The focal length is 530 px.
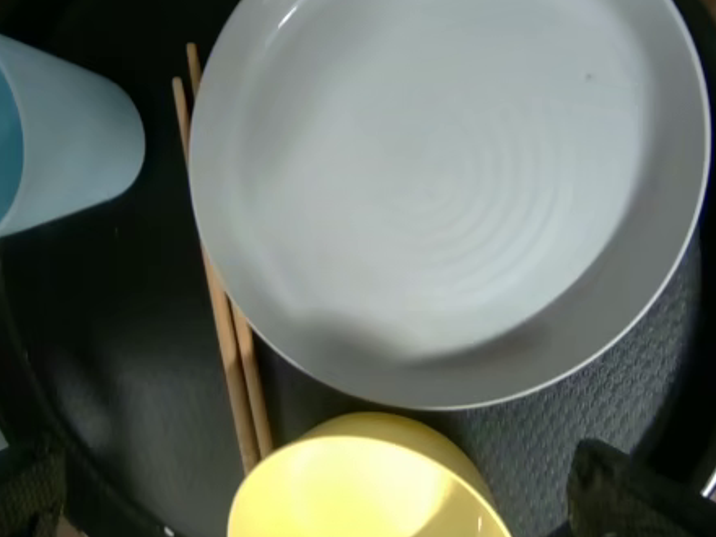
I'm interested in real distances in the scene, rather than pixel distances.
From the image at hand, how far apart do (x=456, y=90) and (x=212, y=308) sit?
0.146 meters

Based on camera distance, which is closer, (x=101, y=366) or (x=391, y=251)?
(x=391, y=251)

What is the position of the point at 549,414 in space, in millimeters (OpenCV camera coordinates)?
(79, 60, 225)

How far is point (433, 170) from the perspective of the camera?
215mm

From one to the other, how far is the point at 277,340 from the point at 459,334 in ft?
0.254

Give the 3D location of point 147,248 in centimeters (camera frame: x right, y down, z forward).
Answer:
(-10.3, -1.0, 25.1)

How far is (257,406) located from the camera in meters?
0.252

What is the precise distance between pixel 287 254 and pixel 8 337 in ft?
0.570

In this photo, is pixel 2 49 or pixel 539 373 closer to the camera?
pixel 2 49

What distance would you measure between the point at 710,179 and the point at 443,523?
0.176 meters

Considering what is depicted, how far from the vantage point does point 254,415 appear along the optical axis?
254mm

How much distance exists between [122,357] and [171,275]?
0.056 m

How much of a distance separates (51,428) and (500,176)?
0.274 meters

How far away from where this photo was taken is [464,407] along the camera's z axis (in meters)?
0.220

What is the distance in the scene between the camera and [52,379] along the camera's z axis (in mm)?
281

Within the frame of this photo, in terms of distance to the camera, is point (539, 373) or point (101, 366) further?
point (101, 366)

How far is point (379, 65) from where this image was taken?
21.0 cm

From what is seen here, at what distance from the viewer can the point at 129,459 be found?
11.07 inches

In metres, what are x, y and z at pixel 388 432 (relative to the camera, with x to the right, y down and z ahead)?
(0.012, 0.066, 0.213)

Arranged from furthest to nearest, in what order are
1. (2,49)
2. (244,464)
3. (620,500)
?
(244,464) > (2,49) > (620,500)

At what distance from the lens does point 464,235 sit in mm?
217

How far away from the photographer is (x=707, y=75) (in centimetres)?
17.8

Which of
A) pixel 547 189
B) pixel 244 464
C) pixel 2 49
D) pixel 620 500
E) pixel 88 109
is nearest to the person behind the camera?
pixel 620 500
